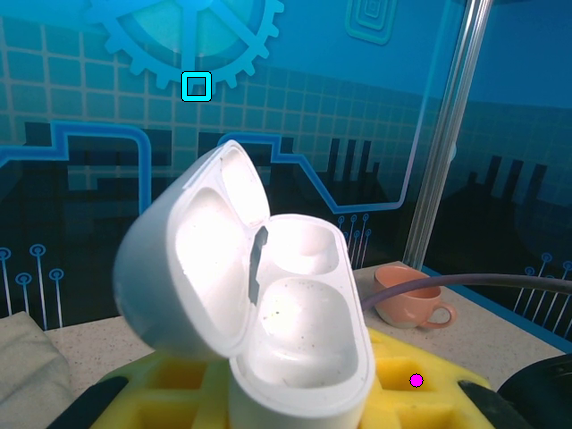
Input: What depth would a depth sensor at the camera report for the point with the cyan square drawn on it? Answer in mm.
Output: Maybe 507 mm.
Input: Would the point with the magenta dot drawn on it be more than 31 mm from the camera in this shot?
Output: yes
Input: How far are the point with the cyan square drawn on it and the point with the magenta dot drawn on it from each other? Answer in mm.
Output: Looks like 516 mm.
